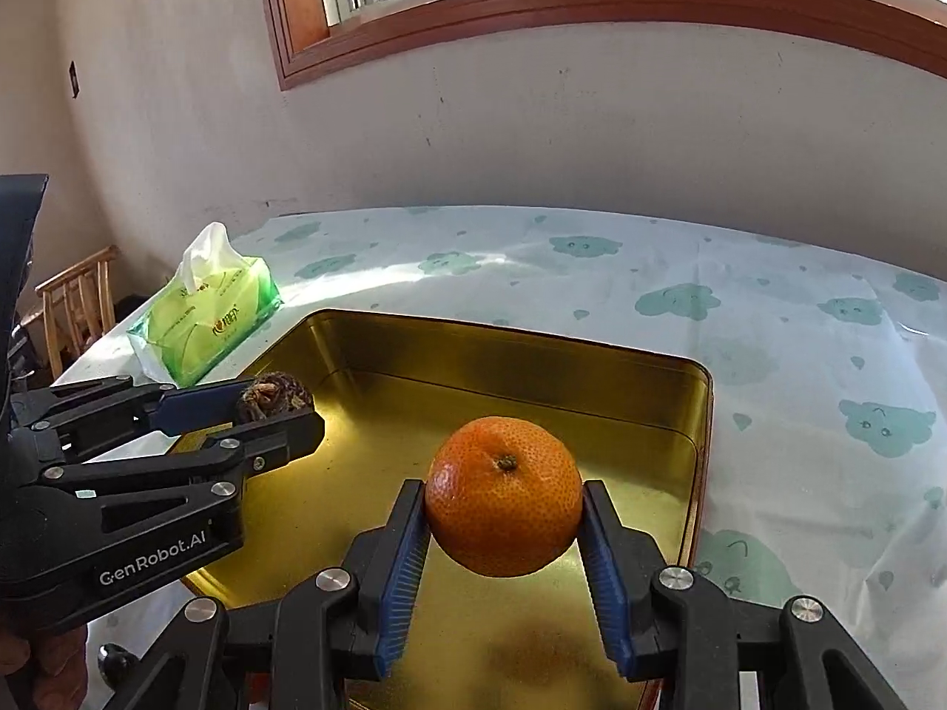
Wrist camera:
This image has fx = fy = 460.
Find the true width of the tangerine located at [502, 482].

A gripper closing on the tangerine located at [502, 482] needs an opening of about 37 mm.

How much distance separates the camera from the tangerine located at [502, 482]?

Looking through the camera, the tangerine located at [502, 482] is about 102 mm away.

